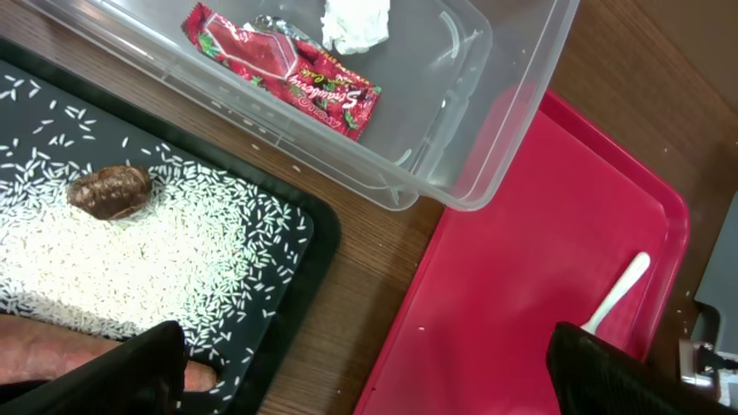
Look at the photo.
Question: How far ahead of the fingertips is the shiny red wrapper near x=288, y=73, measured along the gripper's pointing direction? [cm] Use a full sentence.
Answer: The approach-axis offset between the TCP and the shiny red wrapper near x=288, y=73 is 20.9 cm.

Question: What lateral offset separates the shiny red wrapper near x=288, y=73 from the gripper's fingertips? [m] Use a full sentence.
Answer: I need to move sideways to line up with the shiny red wrapper near x=288, y=73, and the move is 0.057 m to the left.

